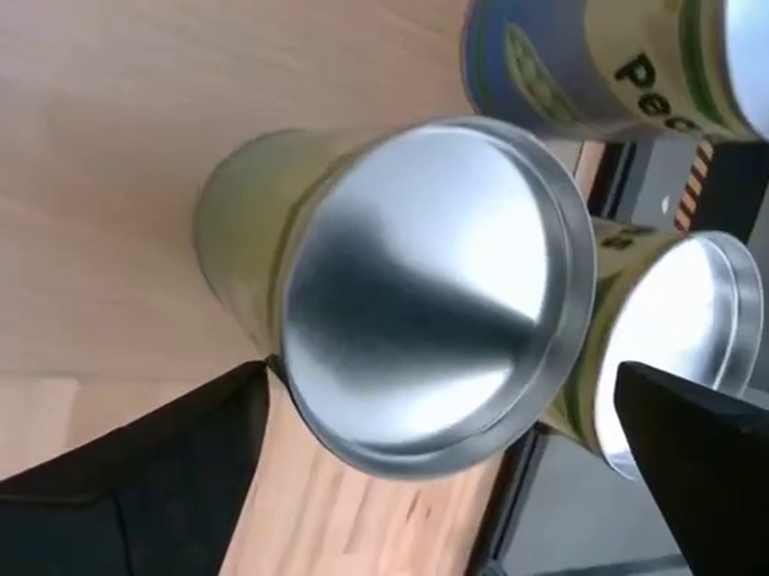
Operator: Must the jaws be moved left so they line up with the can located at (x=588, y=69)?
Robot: No
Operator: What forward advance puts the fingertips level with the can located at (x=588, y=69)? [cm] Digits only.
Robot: 6.5
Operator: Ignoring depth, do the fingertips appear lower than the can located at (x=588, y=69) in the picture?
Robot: Yes
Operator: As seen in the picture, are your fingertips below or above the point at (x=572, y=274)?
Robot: Below
